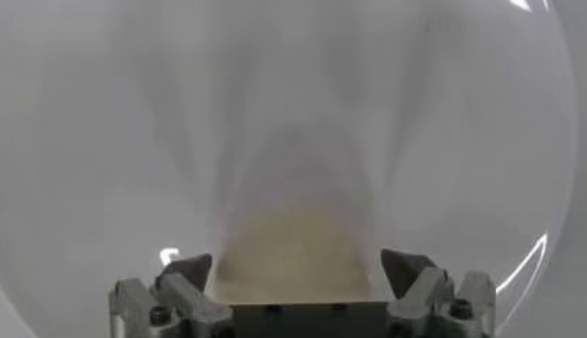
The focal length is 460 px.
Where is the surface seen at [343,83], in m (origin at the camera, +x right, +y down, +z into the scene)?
(0.028, -0.047, 0.255)

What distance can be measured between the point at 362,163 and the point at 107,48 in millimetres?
149

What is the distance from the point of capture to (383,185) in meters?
0.26

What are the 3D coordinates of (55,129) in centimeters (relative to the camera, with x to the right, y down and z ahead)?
(-12.2, -2.0, 23.3)

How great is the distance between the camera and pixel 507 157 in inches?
10.04

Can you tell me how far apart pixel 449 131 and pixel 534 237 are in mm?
74

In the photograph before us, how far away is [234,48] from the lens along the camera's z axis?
9.78 inches

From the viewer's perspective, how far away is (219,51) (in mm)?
248

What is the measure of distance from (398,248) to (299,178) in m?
0.07

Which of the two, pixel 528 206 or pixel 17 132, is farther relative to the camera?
pixel 528 206

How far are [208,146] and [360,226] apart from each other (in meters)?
0.09

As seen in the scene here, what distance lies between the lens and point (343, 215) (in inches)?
10.04

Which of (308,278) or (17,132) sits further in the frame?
(308,278)

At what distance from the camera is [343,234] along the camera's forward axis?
0.26m

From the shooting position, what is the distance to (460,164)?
257 mm

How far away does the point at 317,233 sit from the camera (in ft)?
0.83

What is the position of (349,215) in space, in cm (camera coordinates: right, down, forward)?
(3.1, 2.5, 25.5)

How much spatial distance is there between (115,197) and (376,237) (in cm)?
14.2

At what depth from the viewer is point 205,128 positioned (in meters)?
0.25
